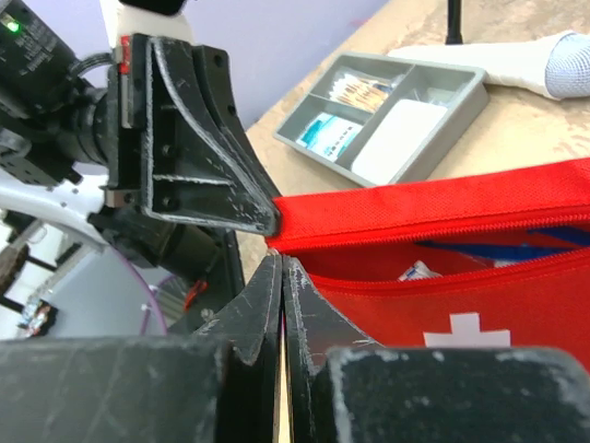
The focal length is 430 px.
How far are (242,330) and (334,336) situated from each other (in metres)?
0.02

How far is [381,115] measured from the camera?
0.43 metres

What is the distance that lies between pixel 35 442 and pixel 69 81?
0.957 ft

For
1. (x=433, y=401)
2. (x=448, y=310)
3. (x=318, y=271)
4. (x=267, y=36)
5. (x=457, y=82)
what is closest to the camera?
(x=433, y=401)

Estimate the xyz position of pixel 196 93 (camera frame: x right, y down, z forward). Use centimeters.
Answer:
(-5.5, -7.0, 23.5)

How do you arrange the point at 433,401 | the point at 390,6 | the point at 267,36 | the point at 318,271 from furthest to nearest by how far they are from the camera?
the point at 267,36, the point at 390,6, the point at 318,271, the point at 433,401

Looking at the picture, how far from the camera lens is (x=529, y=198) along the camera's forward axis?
16.9 cm

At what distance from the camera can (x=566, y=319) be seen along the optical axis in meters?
0.18

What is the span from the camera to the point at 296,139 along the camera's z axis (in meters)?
0.55

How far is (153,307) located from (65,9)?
1.380 ft

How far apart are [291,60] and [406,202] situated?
0.56 metres

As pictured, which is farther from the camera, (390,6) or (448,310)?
(390,6)

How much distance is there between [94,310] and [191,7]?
1.590ft

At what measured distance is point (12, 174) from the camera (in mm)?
349

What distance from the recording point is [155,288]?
0.59 meters

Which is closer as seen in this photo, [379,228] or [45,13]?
[379,228]

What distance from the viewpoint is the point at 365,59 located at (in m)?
0.50

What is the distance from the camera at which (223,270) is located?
0.50 m

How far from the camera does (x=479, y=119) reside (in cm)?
38.7

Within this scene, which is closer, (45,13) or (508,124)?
(508,124)

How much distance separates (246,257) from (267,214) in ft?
0.99

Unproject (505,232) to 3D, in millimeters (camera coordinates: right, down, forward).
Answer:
(89, 5, 182)

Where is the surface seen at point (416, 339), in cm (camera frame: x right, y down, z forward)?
(5.7, 5.5, 20.2)
